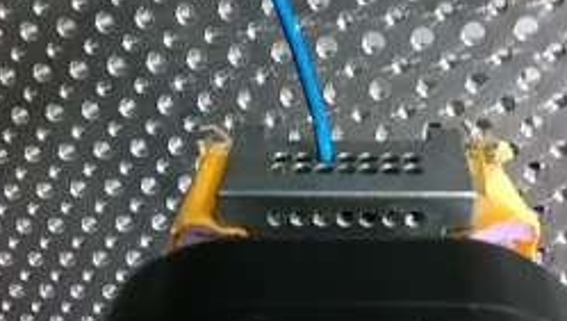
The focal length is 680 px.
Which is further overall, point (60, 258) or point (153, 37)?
point (60, 258)

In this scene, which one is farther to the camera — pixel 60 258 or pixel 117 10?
pixel 60 258

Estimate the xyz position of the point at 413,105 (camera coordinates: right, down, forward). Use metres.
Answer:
(0.054, -0.023, 0.281)

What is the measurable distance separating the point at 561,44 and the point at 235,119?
0.471ft

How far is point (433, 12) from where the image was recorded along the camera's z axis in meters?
0.262

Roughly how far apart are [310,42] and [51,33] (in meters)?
0.126

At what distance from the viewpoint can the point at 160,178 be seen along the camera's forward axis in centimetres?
34.0

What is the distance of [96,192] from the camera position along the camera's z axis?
1.169ft

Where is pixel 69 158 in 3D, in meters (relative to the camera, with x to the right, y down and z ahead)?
(-0.106, -0.001, 0.354)

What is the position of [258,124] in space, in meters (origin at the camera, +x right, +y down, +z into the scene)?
(-0.011, -0.016, 0.310)

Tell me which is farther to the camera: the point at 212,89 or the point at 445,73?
the point at 212,89

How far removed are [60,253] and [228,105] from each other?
13.7 centimetres

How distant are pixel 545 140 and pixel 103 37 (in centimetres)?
20.0

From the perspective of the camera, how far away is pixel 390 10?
0.269 meters

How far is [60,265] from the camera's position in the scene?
38.4 cm

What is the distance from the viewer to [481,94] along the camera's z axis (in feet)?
0.883

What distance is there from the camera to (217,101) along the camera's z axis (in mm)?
314

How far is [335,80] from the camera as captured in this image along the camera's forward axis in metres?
0.288

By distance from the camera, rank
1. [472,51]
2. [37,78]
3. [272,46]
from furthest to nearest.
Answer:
[37,78] → [272,46] → [472,51]

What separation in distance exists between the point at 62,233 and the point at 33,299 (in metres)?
0.052

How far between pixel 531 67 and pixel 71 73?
21.0 centimetres

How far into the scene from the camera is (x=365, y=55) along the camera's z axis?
0.916 feet

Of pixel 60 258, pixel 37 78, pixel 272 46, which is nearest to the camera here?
pixel 272 46
